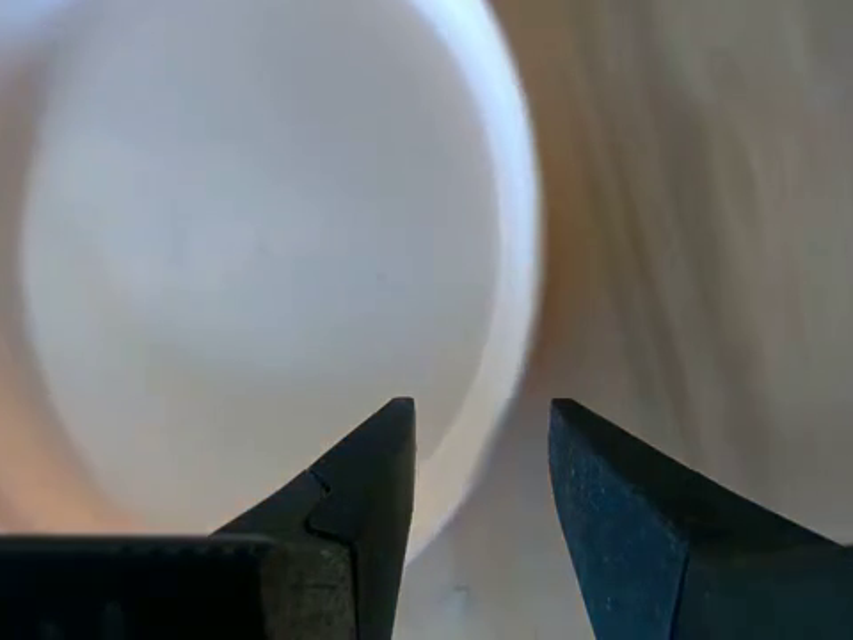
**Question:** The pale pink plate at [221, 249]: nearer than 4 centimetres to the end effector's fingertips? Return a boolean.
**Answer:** false

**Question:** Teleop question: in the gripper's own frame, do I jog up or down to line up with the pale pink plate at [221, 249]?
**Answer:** up

